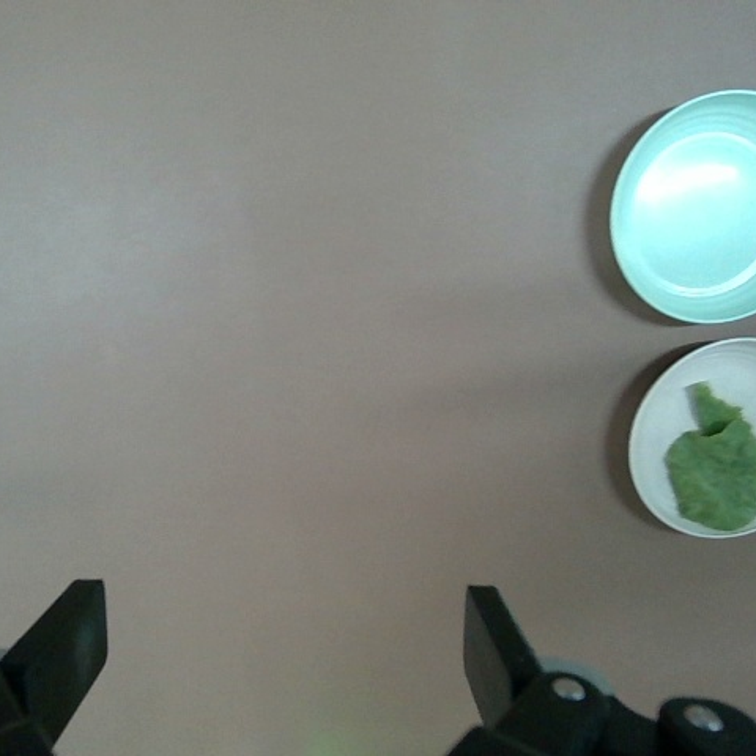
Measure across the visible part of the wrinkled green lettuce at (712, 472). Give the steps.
True size: about 12.5 cm
Edges: (707, 525), (721, 400)
Size in the image = sqrt((721 - 707)^2 + (525 - 400)^2) = 126 px
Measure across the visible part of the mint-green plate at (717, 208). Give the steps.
True size: about 19.9 cm
Edges: (716, 93), (716, 322)
Size in the image = 322 - 93 = 229 px
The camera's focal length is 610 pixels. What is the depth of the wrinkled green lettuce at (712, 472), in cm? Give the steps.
Depth = focal length * true size / size in the image = 610 * 12.5 / 126 = 60.5 cm
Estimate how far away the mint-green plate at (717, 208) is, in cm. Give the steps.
Depth = focal length * true size / size in the image = 610 * 19.9 / 229 = 53.0 cm
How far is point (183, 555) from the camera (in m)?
0.612
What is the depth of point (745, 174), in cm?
54.7
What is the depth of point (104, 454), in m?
0.590
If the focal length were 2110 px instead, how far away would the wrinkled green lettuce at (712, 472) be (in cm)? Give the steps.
Depth = focal length * true size / size in the image = 2110 * 12.5 / 126 = 209.3 cm
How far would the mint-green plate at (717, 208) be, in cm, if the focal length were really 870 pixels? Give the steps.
Depth = focal length * true size / size in the image = 870 * 19.9 / 229 = 75.6 cm
